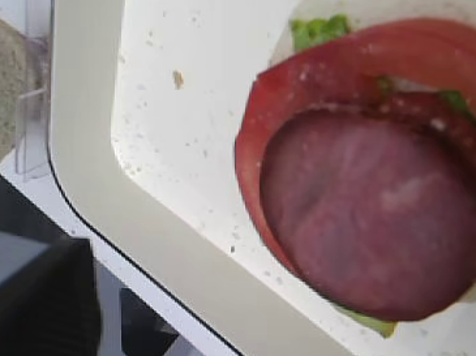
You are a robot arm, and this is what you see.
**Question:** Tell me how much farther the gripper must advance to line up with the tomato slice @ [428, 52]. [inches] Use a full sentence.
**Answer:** The gripper's remaining advance to be level with the tomato slice @ [428, 52] is 1.6 in.

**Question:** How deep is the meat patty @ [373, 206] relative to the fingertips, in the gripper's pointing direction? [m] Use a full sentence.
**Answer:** The gripper's remaining advance to be level with the meat patty @ [373, 206] is 0.034 m.

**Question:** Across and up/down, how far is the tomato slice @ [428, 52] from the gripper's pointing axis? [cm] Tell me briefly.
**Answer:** It's 3.2 cm to the right and 3.4 cm up.

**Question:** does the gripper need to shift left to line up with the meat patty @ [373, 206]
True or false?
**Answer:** false

